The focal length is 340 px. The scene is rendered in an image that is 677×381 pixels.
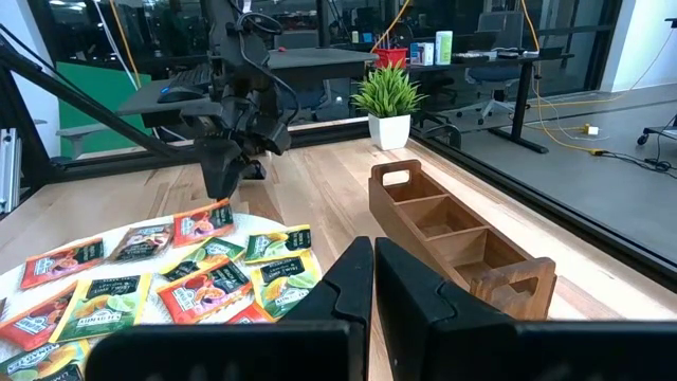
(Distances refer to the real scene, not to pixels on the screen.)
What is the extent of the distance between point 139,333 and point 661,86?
5976mm

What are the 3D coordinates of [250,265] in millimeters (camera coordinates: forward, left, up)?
(369, 102, -79)

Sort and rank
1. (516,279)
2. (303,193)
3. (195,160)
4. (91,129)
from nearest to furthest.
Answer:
(516,279)
(303,193)
(195,160)
(91,129)

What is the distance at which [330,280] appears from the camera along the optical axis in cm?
7.4

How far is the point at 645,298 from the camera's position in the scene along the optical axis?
300mm

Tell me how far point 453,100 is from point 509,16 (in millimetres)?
1396

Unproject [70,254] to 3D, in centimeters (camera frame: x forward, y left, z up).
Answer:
(40.4, 32.7, -7.4)

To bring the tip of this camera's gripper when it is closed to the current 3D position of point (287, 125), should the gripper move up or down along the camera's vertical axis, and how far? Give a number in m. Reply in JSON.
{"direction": "up", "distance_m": 0.117}

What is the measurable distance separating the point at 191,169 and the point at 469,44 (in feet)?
9.208

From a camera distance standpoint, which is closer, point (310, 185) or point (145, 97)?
point (310, 185)

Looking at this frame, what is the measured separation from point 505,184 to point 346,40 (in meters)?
3.105

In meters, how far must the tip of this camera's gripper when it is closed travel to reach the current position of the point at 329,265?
0.265

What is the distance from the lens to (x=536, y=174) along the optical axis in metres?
2.593

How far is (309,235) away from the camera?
41.5 cm

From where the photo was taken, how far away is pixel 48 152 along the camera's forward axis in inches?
24.72

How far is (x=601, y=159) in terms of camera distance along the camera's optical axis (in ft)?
9.249

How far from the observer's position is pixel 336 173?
0.607m

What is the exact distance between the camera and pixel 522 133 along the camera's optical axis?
3.488 m

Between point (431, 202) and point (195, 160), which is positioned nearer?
point (431, 202)

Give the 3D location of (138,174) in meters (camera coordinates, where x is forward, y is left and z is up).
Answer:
(0.659, 0.401, 0.035)

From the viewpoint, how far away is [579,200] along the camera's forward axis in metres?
2.191

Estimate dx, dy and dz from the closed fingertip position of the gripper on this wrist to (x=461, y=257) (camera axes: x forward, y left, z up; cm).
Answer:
(22.9, -10.5, -4.6)

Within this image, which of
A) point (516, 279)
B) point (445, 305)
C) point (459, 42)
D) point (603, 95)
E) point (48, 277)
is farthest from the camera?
point (603, 95)

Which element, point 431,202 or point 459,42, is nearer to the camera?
point 431,202

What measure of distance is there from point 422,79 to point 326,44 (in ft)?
7.118

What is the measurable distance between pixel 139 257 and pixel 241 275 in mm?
135

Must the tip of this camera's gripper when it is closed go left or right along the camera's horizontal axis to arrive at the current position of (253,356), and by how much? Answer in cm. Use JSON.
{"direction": "left", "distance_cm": 2.0}
